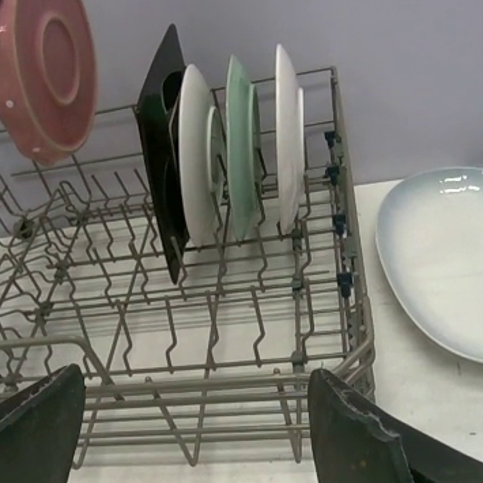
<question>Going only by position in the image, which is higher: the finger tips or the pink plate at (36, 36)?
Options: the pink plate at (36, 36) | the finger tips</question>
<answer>the pink plate at (36, 36)</answer>
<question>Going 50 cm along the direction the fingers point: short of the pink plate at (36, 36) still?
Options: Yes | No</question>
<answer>No</answer>
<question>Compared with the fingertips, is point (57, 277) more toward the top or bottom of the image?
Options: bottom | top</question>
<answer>top</answer>
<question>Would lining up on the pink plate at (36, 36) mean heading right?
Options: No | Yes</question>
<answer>No</answer>
